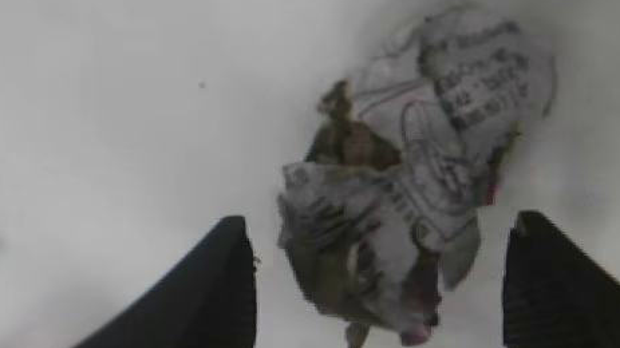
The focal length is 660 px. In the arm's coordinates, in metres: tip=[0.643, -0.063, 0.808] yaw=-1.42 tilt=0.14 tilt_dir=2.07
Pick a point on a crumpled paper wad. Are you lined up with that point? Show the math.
Crumpled paper wad: at (407, 181)
Spot straight below the gripper: (376, 232)
Offset right in the image ≈ 0.005 m
Offset up in the image ≈ 0.014 m
Image right, in the arm's axes = (cos(yaw), sin(yaw)) = (cos(-1.42), sin(-1.42)) = (0.150, -0.989)
Image up, in the arm's axes = (-sin(yaw), cos(yaw)) = (0.989, 0.150)
Move = offset right · image right + offset up · image up = 0.005 · (0.150, -0.989) + 0.014 · (0.989, 0.150) = (0.015, -0.003) m
New position = tip + move = (0.643, -0.063) + (0.015, -0.003) = (0.658, -0.066) m
Length of the move = √(0.015² + (-0.003)²) = 0.015 m
Lined up (within 0.02 m)? 0.015 < 0.02, so yes
